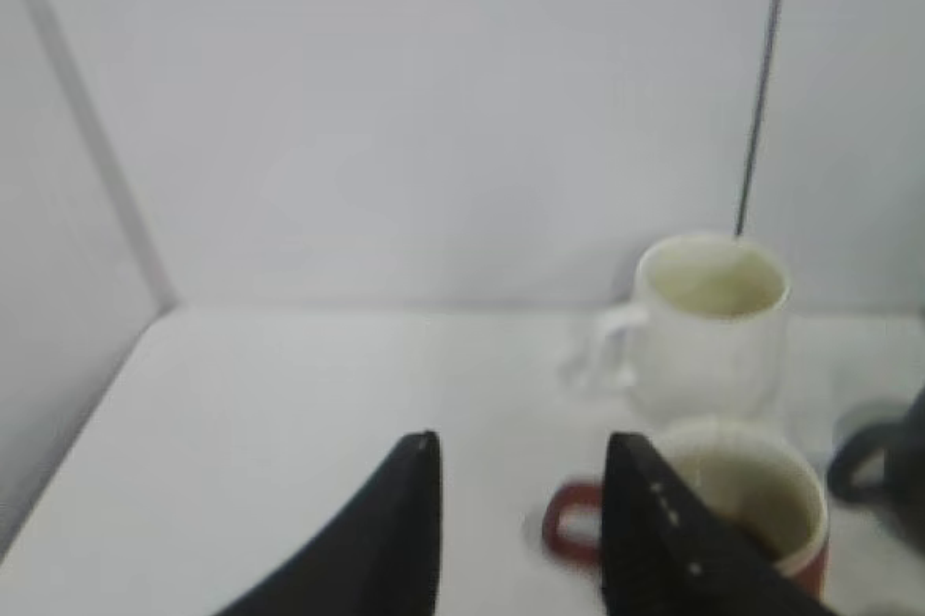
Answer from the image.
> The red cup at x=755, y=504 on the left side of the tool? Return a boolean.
false
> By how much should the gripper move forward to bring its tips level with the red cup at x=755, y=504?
around 19.4 cm
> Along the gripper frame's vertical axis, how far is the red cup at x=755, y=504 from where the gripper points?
down 14.3 cm
